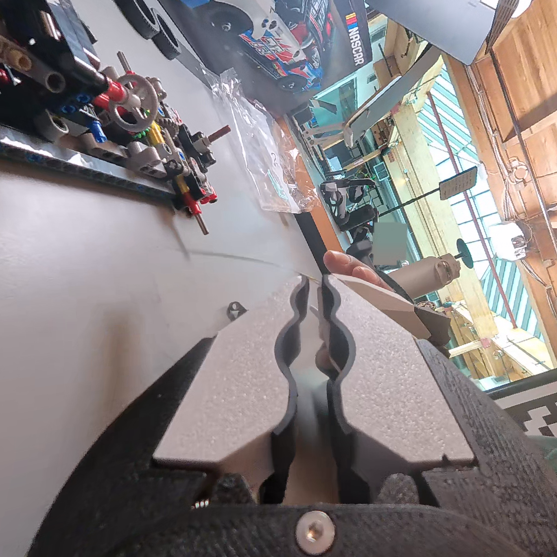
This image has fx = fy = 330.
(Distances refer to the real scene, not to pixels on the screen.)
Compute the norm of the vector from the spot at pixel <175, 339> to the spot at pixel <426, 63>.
53.0 inches
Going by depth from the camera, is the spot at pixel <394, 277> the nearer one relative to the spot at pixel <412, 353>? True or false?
false
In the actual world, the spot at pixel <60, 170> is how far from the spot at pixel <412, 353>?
6.9 inches
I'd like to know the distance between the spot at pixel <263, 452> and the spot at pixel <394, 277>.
31.9 inches
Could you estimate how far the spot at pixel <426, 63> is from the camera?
45.0 inches
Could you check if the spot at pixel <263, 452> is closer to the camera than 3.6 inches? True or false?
true
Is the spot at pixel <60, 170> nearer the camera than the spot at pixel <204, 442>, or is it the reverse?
the spot at pixel <204, 442>
